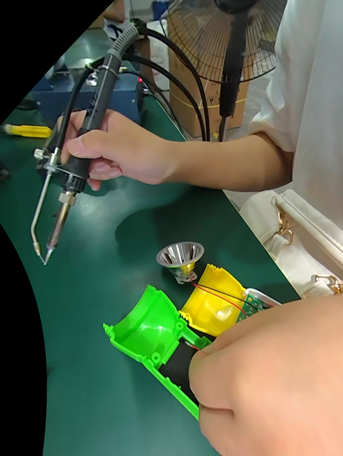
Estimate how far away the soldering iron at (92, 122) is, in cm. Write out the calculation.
Edge pixels: (129, 24), (43, 265)
Real size parallel to the image plane ~ 21.7 cm
Apparent size = sqrt((129 - 43)**2 + (265 - 24)**2) = 256 px
Focal length ~ 200 px
Distance from the camera = focal length * real size / apparent size = 200 * 21.7 / 256 = 17.0 cm
